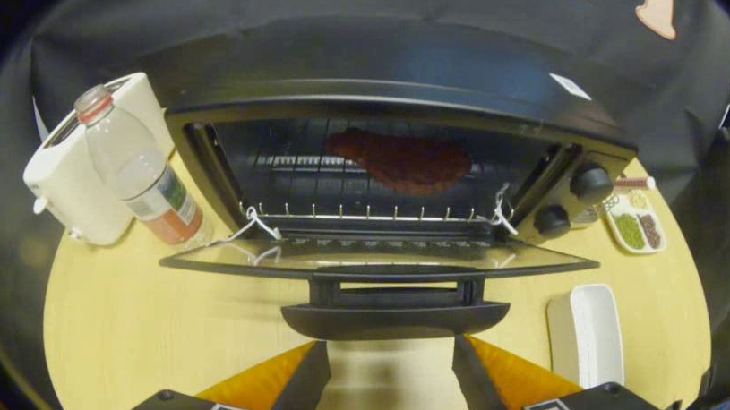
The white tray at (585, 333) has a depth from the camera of 222 mm.
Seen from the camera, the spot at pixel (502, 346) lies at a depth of 224 mm.
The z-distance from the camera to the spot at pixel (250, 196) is 253 mm.
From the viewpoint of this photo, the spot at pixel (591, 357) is 200 mm away.
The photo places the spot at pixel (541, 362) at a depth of 209 mm.
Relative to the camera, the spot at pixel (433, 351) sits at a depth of 222 mm.
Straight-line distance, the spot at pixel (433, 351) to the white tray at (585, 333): 190 mm.
